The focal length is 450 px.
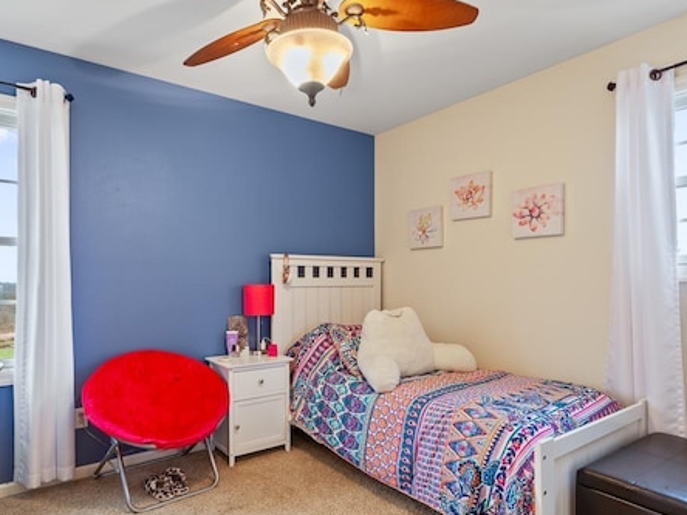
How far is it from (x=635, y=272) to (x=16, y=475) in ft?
11.4

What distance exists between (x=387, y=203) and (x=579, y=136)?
1.63 metres

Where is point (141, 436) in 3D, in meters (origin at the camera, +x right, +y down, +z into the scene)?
(-1.01, 0.90, 2.16)

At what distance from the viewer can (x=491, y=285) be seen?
3223 mm

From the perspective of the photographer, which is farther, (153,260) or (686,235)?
(153,260)

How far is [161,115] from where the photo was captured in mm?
2994

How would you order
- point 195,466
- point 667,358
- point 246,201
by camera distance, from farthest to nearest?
point 246,201, point 195,466, point 667,358

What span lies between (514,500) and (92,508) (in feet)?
6.77

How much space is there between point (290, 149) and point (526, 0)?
6.31 feet

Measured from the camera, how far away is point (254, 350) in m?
3.33

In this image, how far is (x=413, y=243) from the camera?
378 cm

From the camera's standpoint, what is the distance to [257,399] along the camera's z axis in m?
2.91

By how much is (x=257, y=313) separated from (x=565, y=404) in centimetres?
195

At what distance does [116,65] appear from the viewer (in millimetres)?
2791

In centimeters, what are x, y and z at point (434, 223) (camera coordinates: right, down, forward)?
(70, -26, 361)

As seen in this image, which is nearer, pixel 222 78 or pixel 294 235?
pixel 222 78

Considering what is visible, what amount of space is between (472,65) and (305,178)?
1477mm

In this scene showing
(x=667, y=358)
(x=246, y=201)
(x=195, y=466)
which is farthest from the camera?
(x=246, y=201)

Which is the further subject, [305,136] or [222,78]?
[305,136]

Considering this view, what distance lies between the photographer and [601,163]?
8.87ft

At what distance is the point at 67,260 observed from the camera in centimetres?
245

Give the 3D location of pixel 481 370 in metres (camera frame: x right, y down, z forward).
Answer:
(0.94, 0.78, 3.11)

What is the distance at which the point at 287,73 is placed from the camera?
1697 mm
